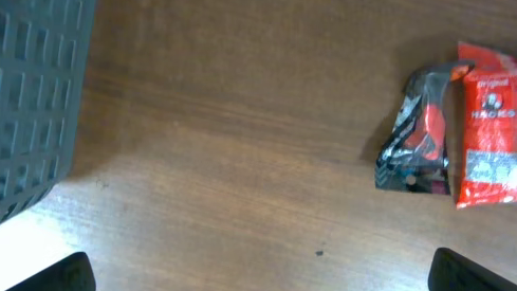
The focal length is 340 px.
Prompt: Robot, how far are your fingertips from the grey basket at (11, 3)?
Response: 0.247 m.

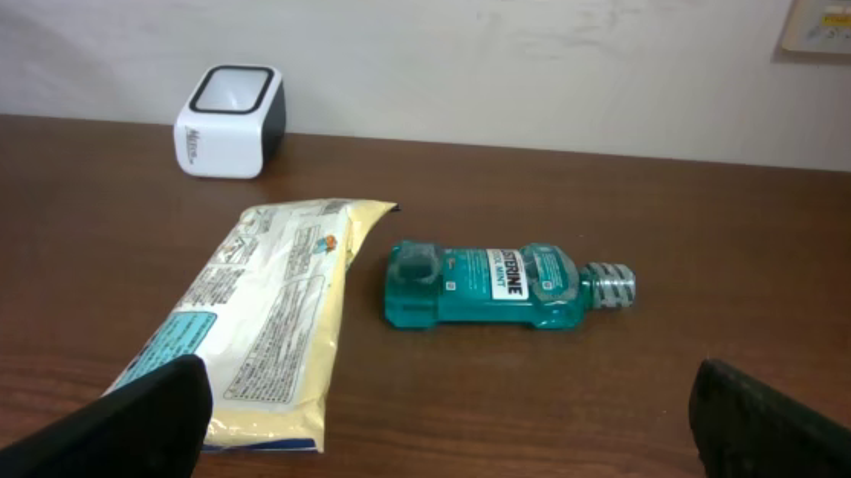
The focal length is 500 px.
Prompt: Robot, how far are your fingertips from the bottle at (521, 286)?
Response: 0.245 m.

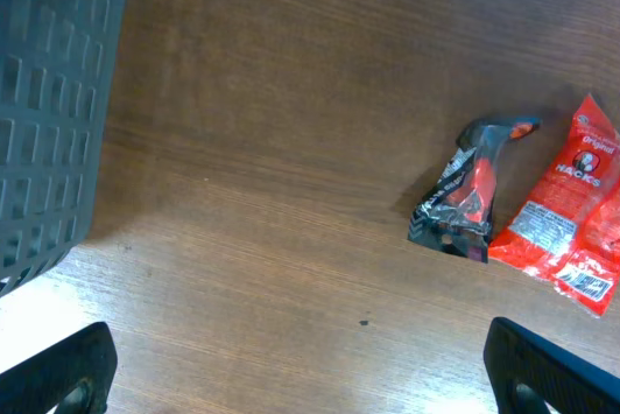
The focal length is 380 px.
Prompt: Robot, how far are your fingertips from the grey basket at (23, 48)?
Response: 0.248 m.

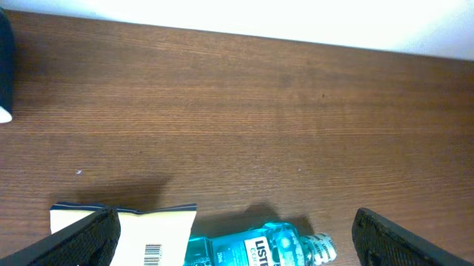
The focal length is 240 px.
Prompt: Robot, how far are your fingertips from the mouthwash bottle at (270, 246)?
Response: 0.182 m.

